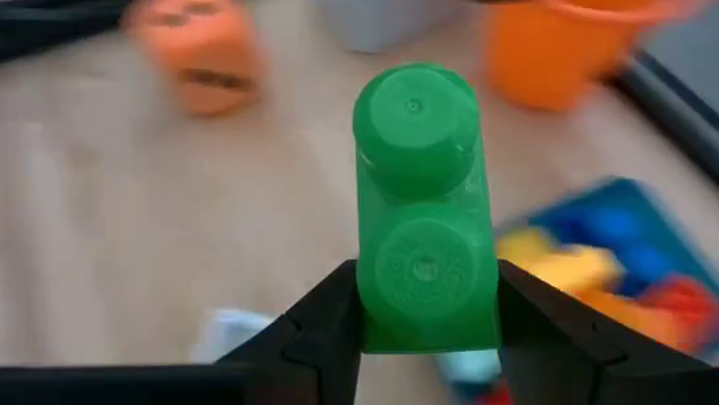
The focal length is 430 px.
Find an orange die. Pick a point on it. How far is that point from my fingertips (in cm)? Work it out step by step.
Where the fingertips would meet: at (423, 277), depth ≈ 10.9 cm
Orange die: at (188, 21), depth ≈ 34.4 cm
Forward = object depth − fingertip depth = 34.4 − 10.9 = 23.5 cm
Right of the fingertips ≈ -16.8 cm
Down from the fingertips ≈ -16.6 cm
Distance = √(forward² + right² + down²) = √(23.5² + (-16.8)² + (-16.6)²) = 33.3 cm
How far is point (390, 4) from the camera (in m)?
0.392
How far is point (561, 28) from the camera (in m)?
0.306
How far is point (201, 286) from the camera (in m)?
0.323
